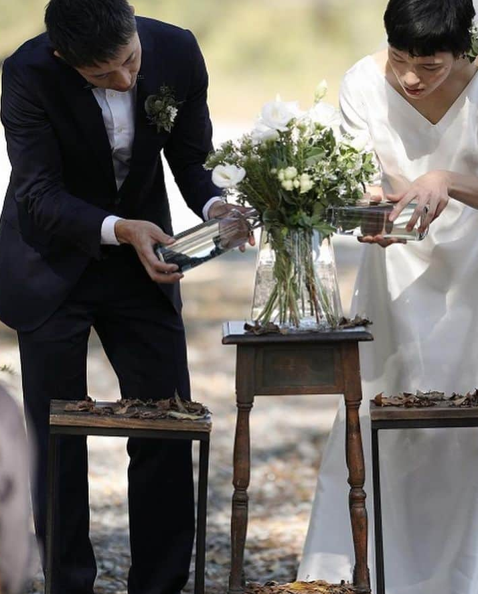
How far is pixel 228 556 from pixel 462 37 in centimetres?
392

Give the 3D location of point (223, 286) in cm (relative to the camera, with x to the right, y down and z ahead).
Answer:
(-15, -10, 2657)

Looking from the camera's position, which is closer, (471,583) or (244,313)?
(471,583)

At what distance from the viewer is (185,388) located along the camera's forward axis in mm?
8980

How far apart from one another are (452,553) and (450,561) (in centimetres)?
3

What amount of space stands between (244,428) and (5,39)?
27.7 meters

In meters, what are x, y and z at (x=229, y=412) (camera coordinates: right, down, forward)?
(-0.06, 0.73, 17.21)

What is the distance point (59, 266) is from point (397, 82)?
1280 mm

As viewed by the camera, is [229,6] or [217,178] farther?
[229,6]

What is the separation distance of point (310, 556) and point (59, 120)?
1.97 m

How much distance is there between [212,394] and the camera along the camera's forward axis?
18.1 meters

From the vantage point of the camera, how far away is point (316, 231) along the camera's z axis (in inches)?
311

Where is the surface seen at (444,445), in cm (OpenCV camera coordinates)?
(70, 50, 925)

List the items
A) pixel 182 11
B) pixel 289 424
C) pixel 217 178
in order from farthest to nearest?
1. pixel 182 11
2. pixel 289 424
3. pixel 217 178

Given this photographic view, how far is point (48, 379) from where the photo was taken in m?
8.62

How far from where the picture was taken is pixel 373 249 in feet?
30.1

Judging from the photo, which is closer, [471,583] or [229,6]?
[471,583]

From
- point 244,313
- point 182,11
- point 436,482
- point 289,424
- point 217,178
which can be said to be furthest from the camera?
point 182,11

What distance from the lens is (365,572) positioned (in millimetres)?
8026

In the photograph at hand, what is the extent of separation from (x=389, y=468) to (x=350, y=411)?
1.52 m

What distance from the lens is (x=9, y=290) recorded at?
8534 millimetres

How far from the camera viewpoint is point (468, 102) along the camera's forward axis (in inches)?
344

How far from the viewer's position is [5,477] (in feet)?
15.7
